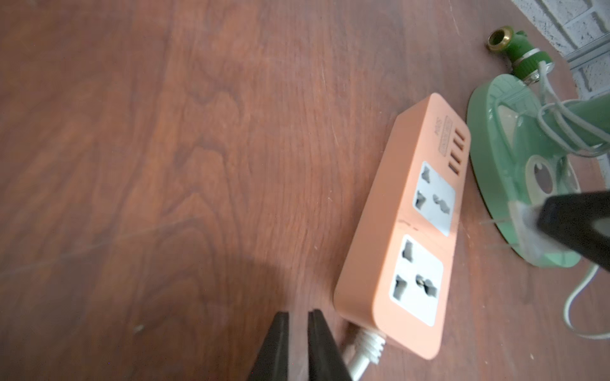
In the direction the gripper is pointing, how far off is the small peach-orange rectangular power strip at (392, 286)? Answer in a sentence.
Projected onto the approach axis, the distance from the fingertips to the small peach-orange rectangular power strip comes to 0.3 inches.

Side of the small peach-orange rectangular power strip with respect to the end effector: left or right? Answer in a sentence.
Relative to my fingers, the small peach-orange rectangular power strip is on my right.

